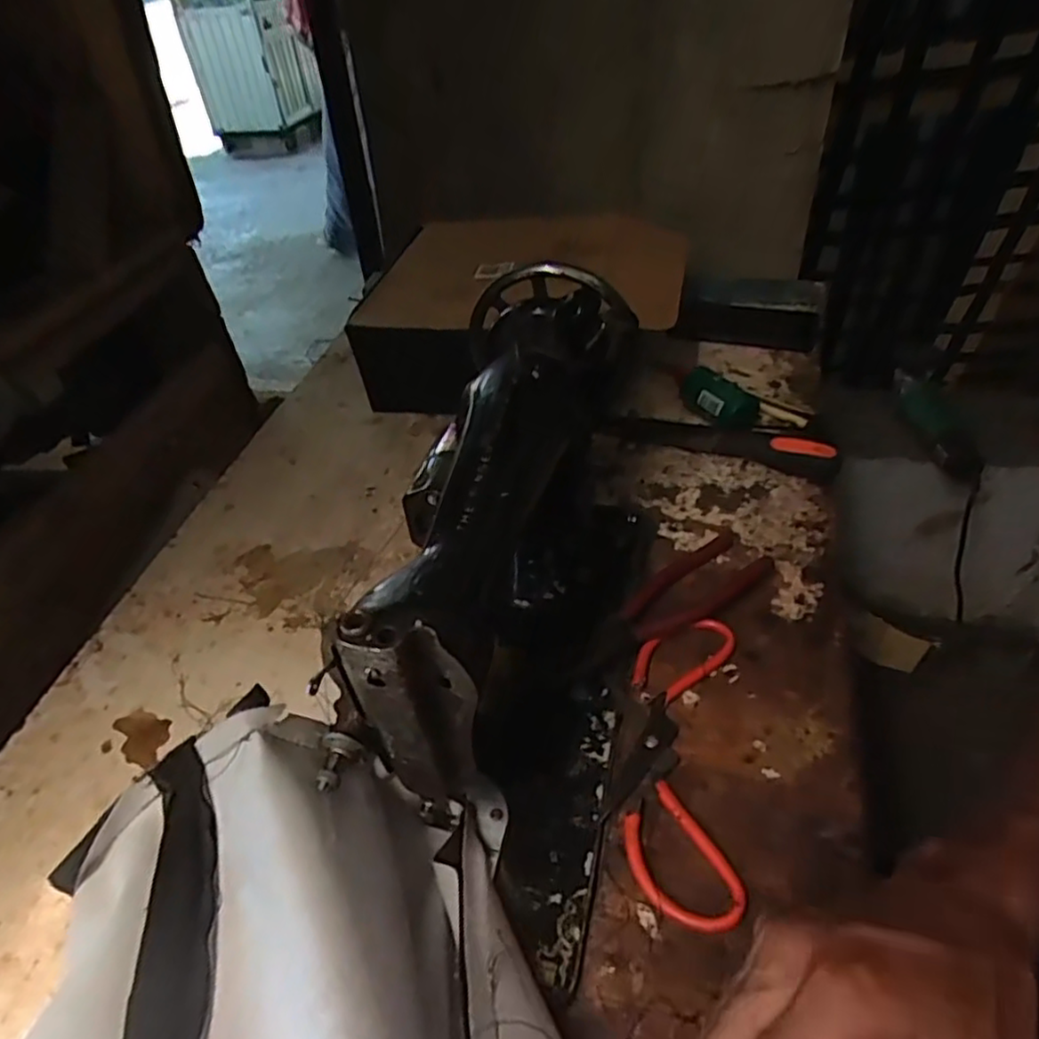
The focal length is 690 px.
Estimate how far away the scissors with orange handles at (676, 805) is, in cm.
44.1
